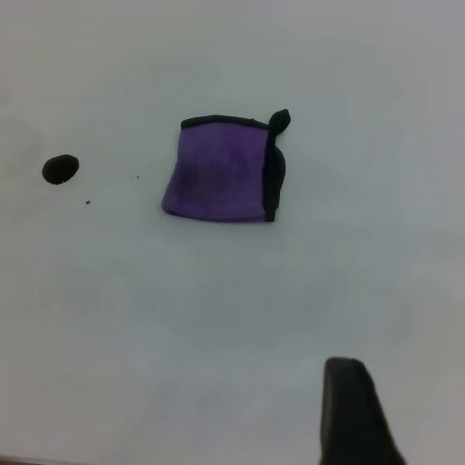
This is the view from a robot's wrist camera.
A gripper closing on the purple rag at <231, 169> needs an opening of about 10.9 cm.
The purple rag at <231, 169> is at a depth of 58.8 cm.
